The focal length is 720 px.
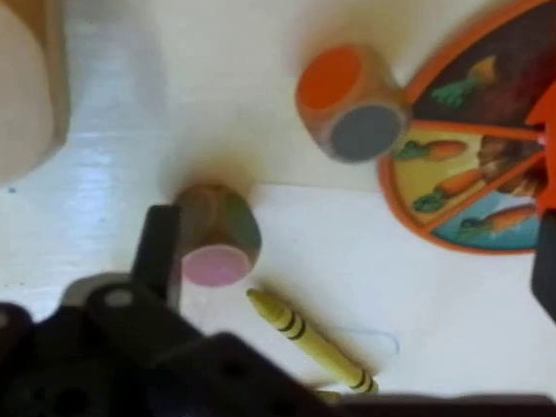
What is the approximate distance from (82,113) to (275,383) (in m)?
0.094

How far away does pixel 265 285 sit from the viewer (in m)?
0.223

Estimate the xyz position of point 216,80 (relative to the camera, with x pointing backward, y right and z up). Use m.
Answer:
(-0.161, -0.014, 0.029)

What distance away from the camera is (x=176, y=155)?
0.176 metres

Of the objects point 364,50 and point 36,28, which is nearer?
point 36,28

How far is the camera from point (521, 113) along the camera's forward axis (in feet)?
0.588

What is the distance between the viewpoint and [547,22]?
161mm

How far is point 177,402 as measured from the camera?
0.094m

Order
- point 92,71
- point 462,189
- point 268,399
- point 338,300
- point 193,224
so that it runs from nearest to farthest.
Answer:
point 268,399
point 92,71
point 193,224
point 462,189
point 338,300

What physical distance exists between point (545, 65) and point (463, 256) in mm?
76

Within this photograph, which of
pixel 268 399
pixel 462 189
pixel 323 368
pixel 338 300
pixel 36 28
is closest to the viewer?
pixel 268 399

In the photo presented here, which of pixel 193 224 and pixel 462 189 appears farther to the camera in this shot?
pixel 462 189

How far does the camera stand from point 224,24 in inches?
5.93

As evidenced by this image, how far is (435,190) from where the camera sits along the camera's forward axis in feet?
0.641

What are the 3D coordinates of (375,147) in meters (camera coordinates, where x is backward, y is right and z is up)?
(-0.156, 0.021, 0.013)

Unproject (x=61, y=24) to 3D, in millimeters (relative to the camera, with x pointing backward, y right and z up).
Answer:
(-139, -44, 37)

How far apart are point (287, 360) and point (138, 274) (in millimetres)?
142

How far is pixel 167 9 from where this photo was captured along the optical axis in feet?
0.477

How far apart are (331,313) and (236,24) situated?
119 millimetres

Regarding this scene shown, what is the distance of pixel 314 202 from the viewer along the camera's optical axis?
19.8 centimetres

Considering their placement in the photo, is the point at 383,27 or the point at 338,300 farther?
the point at 338,300

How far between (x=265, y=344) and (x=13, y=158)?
132 millimetres

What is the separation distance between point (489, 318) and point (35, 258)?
6.10 inches
